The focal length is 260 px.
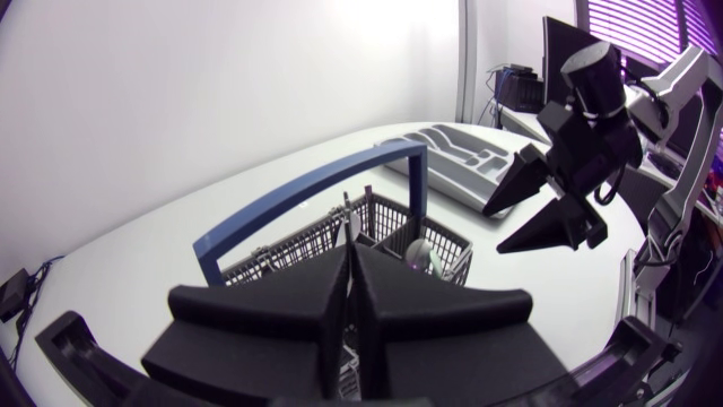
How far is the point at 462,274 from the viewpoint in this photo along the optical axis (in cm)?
23.9

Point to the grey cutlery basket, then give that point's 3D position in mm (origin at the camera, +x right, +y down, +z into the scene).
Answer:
(282, 251), at (-71, 70, 257)

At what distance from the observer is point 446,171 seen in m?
0.570

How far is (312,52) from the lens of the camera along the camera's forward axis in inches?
27.33

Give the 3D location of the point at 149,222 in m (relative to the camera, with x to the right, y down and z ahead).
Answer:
(-0.494, 0.092, 0.483)

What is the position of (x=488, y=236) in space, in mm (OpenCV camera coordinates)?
(240, 91, 395)

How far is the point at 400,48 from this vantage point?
91.1 centimetres

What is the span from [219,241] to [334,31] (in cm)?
78.3

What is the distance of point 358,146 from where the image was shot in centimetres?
77.5

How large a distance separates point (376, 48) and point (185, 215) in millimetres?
816

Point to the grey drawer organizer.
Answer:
[453, 158]

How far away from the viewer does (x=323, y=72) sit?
0.748 meters

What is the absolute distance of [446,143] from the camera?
2.262ft

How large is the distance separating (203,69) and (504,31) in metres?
2.125

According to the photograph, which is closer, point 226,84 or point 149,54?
point 149,54

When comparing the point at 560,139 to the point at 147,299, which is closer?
the point at 560,139

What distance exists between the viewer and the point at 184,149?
55.8cm

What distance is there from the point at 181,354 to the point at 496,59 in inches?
83.34

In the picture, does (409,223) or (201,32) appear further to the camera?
(201,32)

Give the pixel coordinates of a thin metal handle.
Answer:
[351,217]
